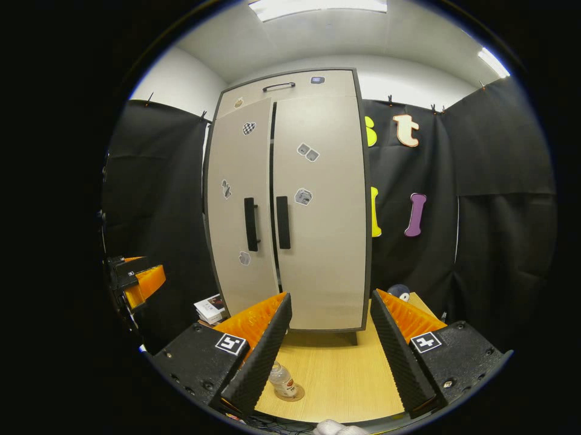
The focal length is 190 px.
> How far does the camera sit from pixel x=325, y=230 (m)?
0.463
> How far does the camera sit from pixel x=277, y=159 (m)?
0.481
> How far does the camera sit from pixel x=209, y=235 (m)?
0.584
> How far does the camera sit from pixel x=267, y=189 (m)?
0.499
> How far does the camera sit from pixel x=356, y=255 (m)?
0.452
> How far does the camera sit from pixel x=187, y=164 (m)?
1.025
